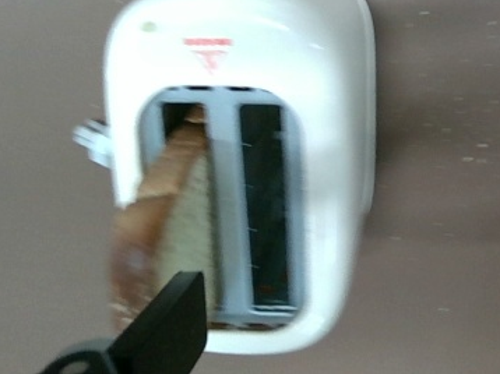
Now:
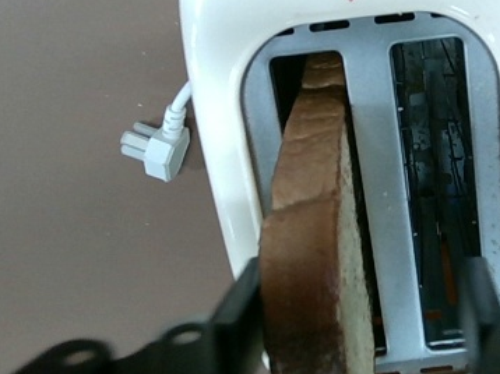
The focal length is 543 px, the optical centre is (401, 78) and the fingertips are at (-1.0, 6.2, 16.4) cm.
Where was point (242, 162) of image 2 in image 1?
[135, 165]
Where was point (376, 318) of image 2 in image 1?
[218, 284]
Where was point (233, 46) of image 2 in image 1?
[137, 93]
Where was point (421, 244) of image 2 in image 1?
[260, 238]
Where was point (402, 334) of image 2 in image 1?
[234, 297]
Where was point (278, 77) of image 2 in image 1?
[167, 114]
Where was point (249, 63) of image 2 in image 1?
[148, 104]
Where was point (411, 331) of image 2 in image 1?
[239, 295]
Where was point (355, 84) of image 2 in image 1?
[214, 126]
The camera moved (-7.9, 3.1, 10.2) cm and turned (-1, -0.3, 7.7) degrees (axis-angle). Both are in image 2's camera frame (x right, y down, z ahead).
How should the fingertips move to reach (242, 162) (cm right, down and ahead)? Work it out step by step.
In image 1: (135, 165)
Lens distortion: small
With the camera's turn undone = (135, 165) rotated by (1, 0.3, -7.7) degrees = (153, 190)
Disparity in x = 153 − 242 = -89 px
Pixels from centre = 153 − 401 = -248 px
Depth = (focal length × move right − pixels from centre × move ahead) ÷ disparity = (543 × (-7.9) − (-248) × 10.2) ÷ (-89) = (-4289.7 − (-2529.6)) ÷ (-89) = -1760.1 ÷ (-89) = 19.8 cm
Right of the camera = (x − centre x) × depth ÷ focal length = (242 − 401) × 19.8 ÷ 543 = -5.8 cm
Down from the camera = (y − centre y) × depth ÷ focal length = (162 − 78) × 19.8 ÷ 543 = 3.1 cm
From the fingertips = (right, down, depth) − fingertips = (-5.8, 3.1, 19.8) − (-1.0, 6.2, 16.4) = (-4.8, -3.1, 3.4) cm
Is that point where the fingertips would close? no
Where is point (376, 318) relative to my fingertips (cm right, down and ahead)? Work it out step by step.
In image 1: (218, 284)
Lens distortion: small
With the camera's turn undone = (218, 284) rotated by (1, 0.3, -7.7) degrees = (251, 295)
Disparity in x = 251 − 376 = -125 px
Pixels from centre = 251 − 401 = -150 px
Depth = (focal length × move right − pixels from centre × move ahead) ÷ disparity = (543 × (-7.9) − (-150) × 10.2) ÷ (-125) = (-4289.7 − (-1530)) ÷ (-125) = -2759.7 ÷ (-125) = 22.1 cm
Right of the camera = (x − centre x) × depth ÷ focal length = (376 − 401) × 22.1 ÷ 543 = -1.0 cm
Down from the camera = (y − centre y) × depth ÷ focal length = (318 − 78) × 22.1 ÷ 543 = 9.8 cm
From the fingertips = (right, down, depth) − fingertips = (-1.0, 9.8, 22.1) − (-1.0, 6.2, 16.4) = (0.0, 3.6, 5.7) cm
Is that point where the fingertips would close? no
